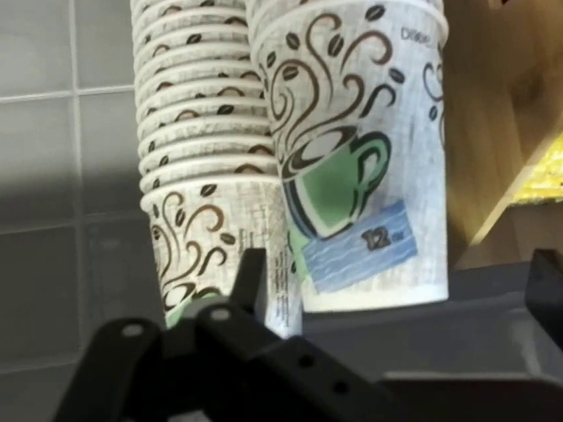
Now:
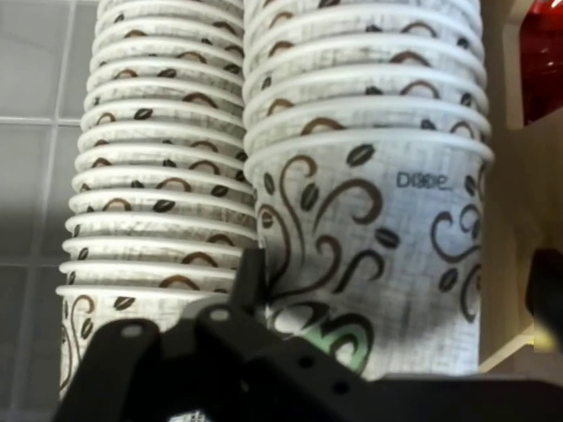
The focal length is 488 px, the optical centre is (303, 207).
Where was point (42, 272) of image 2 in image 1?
[87, 229]
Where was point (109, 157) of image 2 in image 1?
[171, 78]
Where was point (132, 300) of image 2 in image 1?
[215, 186]
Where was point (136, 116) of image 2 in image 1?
[188, 42]
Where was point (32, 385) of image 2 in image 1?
[99, 327]
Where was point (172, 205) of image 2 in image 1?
[232, 109]
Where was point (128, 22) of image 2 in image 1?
out of view
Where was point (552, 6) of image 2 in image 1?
out of view
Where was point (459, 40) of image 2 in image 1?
out of view
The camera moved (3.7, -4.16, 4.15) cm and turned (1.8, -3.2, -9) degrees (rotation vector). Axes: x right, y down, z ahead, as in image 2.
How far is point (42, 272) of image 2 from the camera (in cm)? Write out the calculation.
Match in image 1: (87, 229)
Lens distortion: small
With the camera's turn undone = (87, 229) rotated by (-1.8, 3.2, 9) degrees = (117, 212)
Disparity in x = 117 - 42 = 75 px
Pixels from centre = 117 - 303 = -186 px
Depth = (focal length * move right - pixels from centre * move ahead) / disparity = (488 * 3.7 - (-186) * 4.15) / 75 = (1805.6 - (-771.9)) / 75 = 2577.5 / 75 = 34.4 cm
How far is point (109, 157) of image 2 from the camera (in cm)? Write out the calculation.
Match in image 1: (171, 78)
Lens distortion: small
With the camera's turn undone = (171, 78) rotated by (-1.8, 3.2, 9) degrees = (221, 79)
Disparity in x = 221 - 109 = 112 px
Pixels from centre = 221 - 303 = -82 px
Depth = (focal length * move right - pixels from centre * move ahead) / disparity = (488 * 3.7 - (-82) * 4.15) / 112 = (1805.6 - (-340.3)) / 112 = 2145.9 / 112 = 19.2 cm
